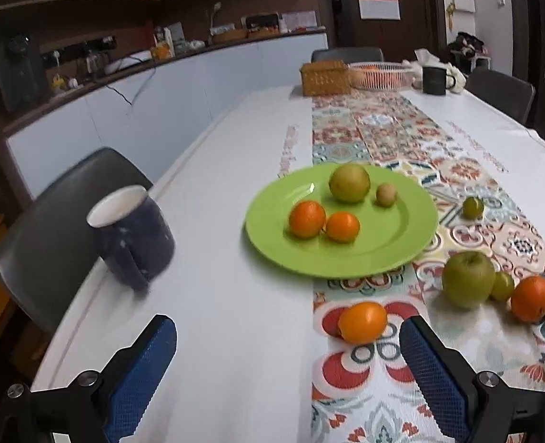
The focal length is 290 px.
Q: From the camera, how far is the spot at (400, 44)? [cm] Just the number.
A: 192.9
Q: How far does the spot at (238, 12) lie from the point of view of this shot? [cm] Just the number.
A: 179.8
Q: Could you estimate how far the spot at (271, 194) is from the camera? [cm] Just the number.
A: 37.9
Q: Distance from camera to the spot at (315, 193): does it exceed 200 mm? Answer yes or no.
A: yes
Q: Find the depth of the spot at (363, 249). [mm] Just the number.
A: 285
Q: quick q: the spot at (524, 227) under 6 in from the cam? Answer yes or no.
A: no
